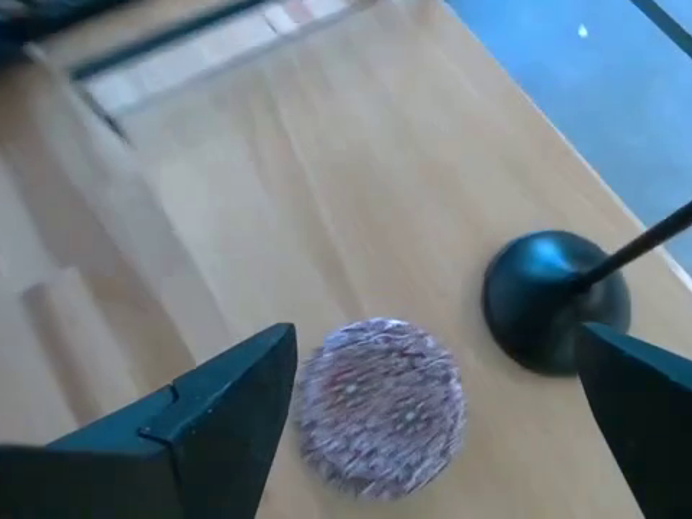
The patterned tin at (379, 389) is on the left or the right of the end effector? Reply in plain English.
To reach the patterned tin at (379, 389), the hand has to go left.
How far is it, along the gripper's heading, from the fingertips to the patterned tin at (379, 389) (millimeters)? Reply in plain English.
Along the tool axis, the patterned tin at (379, 389) sits beyond the tool tip by 41 mm.
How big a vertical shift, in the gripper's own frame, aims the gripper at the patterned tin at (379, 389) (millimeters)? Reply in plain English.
The gripper's vertical error to the patterned tin at (379, 389), expressed in its own frame, is 44 mm down.
